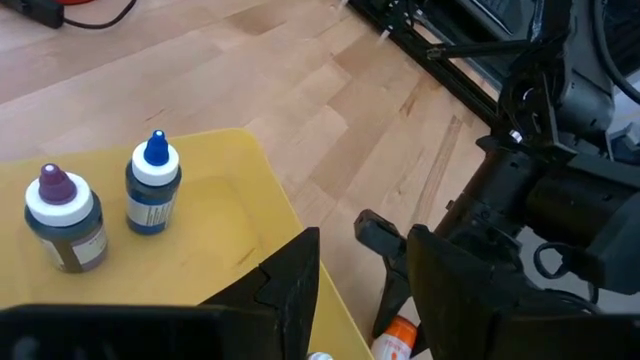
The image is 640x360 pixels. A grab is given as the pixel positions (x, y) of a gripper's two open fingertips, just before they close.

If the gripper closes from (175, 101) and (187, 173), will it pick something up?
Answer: No

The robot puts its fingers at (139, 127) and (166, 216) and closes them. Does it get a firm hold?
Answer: Yes

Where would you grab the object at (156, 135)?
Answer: [[102, 187], [201, 156]]

